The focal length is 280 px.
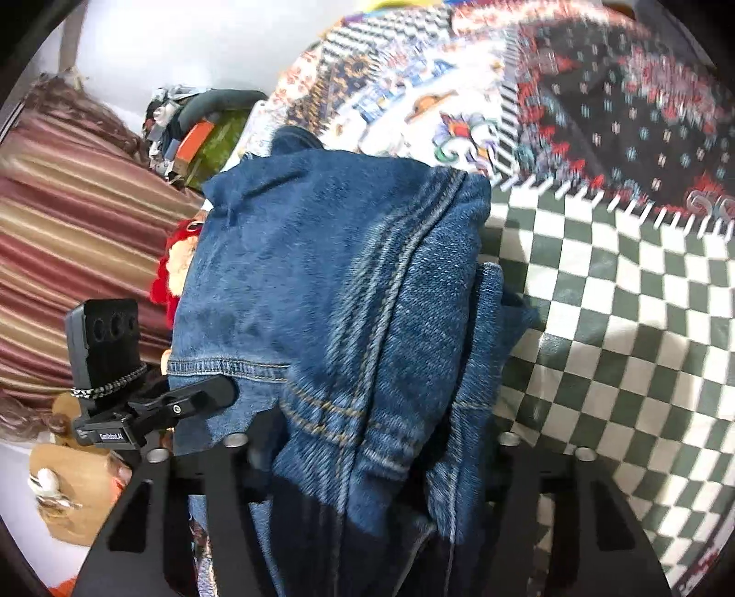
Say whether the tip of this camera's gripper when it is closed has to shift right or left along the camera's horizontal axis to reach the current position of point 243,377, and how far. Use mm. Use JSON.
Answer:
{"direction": "left", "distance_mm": 68}

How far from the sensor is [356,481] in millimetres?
72

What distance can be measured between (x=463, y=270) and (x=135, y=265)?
6.125ft

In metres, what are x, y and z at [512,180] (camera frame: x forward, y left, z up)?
(0.126, -0.076, 0.069)

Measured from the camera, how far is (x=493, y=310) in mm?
88

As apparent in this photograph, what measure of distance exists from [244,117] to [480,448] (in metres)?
1.803

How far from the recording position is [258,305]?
0.131 meters

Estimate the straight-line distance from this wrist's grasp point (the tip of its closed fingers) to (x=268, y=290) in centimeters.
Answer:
6.8

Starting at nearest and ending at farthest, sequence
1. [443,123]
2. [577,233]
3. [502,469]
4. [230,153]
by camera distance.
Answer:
[502,469], [577,233], [443,123], [230,153]

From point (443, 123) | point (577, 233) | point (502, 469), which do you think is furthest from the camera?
point (443, 123)

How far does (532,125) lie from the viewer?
0.121 m

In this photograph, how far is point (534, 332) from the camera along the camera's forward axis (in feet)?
0.372

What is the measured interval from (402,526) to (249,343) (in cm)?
10.8

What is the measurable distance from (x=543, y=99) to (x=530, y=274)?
0.401ft

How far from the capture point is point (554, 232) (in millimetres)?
109

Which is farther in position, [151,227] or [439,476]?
[151,227]

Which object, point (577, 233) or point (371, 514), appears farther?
point (577, 233)

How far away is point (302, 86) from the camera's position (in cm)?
37.4

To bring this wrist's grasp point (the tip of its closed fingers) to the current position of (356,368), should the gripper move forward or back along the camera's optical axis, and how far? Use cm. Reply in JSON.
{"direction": "back", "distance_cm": 5.0}

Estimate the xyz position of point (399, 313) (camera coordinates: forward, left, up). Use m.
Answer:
(0.081, -0.008, -0.001)

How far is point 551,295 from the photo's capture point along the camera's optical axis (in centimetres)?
10.9

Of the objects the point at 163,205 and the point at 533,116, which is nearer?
the point at 533,116

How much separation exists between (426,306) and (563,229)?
8.7 cm

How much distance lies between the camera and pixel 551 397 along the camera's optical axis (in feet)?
0.341

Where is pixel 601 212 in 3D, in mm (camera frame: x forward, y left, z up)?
(98, -113, 48)

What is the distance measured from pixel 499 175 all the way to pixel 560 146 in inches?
1.77

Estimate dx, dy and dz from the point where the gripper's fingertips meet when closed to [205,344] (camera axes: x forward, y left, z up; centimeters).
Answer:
(2.1, 10.1, 1.5)
